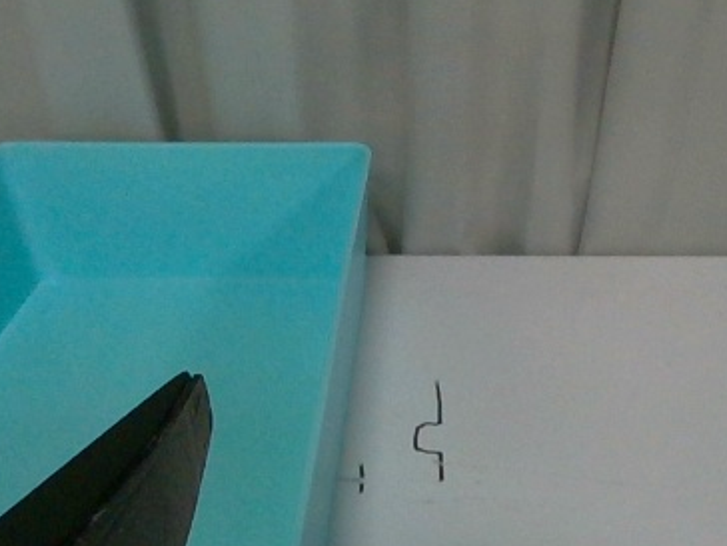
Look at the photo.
What depth would a depth sensor at the camera report for point (612, 511)? Use cm. A rough figure will do. It's 39 cm away.
Checking: how far is the turquoise box @ (68, 361) from point (692, 183)? Use cm. A rough figure will do. I'd say 41 cm.
Compute the depth of the turquoise box @ (68, 361) in camera coordinates. Use cm. A rough figure will do. Depth: 50 cm.
